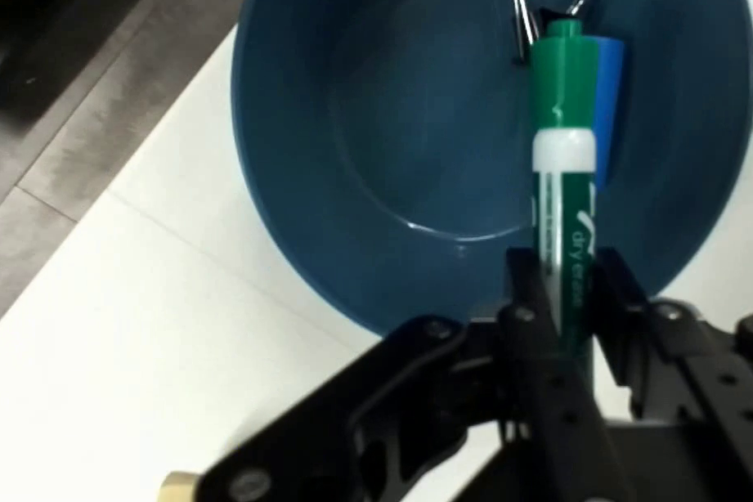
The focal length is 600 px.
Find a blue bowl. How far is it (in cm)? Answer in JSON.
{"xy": [383, 112], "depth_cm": 24.4}
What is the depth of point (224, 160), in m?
0.240
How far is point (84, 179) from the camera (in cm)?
101.2
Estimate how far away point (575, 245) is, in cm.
15.9
